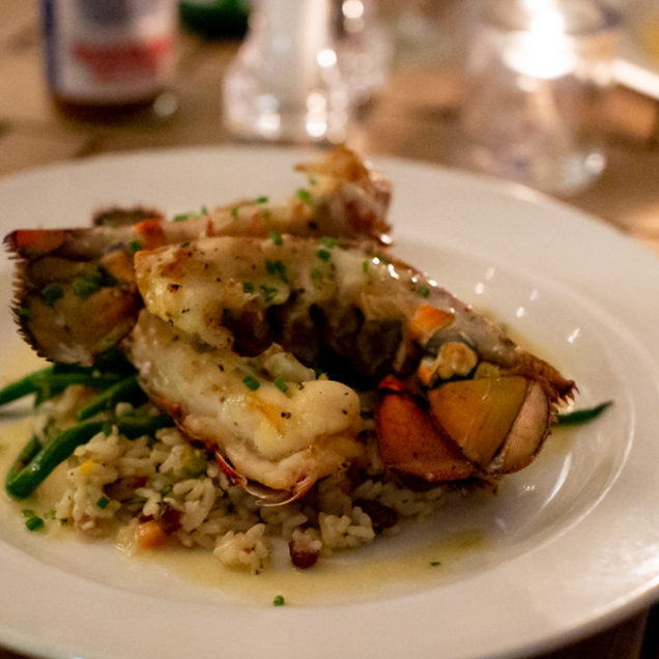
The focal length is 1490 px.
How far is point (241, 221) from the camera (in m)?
0.446
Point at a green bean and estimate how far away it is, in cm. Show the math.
Position in the image: (70, 445)
Edge pixels: (6, 481), (166, 414)
Size in the image = √((166 − 6)² + (481 − 414)²) = 173 px
Real size ≈ 5.0 cm
Distance from the camera = focal length × real size / size in the image = 1490 × 5.0 / 173 = 43.1 cm
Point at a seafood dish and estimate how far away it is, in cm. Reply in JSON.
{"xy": [258, 376], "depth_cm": 41.5}
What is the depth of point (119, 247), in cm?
44.2
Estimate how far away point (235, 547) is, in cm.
39.6
